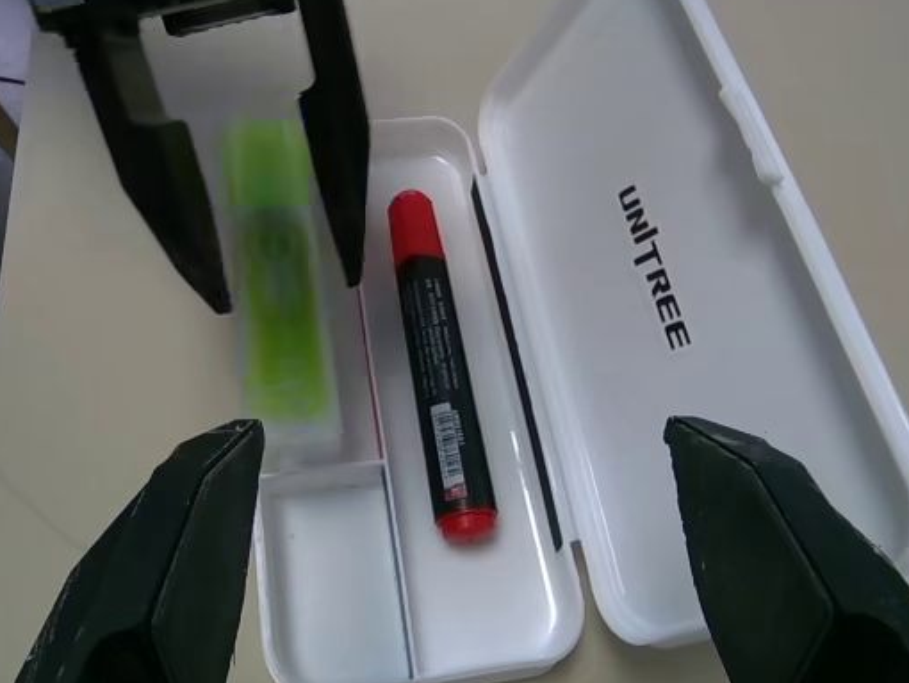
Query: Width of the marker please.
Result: 0.7 inches.
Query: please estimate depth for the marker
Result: 8.4 inches.
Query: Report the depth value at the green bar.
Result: 7.9 inches.
